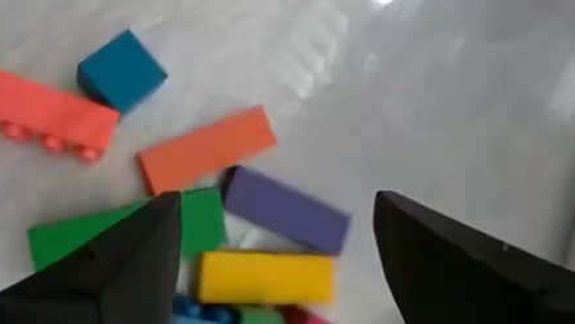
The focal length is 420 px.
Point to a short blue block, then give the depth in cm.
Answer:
[120,72], 18.4 cm

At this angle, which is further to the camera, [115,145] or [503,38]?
[503,38]

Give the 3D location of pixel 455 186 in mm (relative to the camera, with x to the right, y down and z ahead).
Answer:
(115, 16, 312)

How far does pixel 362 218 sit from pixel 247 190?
0.284 ft

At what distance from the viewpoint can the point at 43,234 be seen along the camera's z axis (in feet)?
0.576

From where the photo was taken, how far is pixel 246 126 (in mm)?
226

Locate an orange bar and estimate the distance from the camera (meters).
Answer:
(205, 149), 0.214 meters

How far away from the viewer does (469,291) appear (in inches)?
2.92

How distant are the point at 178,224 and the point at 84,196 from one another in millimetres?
129

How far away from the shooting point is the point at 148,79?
190 millimetres

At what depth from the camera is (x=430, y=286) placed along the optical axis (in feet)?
0.281

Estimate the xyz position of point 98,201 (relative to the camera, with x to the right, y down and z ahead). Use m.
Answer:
(-0.094, 0.020, 0.202)

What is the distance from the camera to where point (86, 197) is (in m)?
0.200

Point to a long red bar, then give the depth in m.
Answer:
(33,109), 0.163 m

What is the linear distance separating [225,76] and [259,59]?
0.025 metres

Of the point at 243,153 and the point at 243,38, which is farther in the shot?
the point at 243,38

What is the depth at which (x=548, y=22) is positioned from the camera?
0.379 m

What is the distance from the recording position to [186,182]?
0.208 meters

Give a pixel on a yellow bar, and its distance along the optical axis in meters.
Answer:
(268, 275), 0.223 meters

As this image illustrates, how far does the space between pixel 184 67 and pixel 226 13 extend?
43mm

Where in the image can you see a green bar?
(85, 234)

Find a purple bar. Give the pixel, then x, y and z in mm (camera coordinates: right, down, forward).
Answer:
(290, 209), at (1, 26, 234)

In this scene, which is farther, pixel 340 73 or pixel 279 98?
pixel 340 73
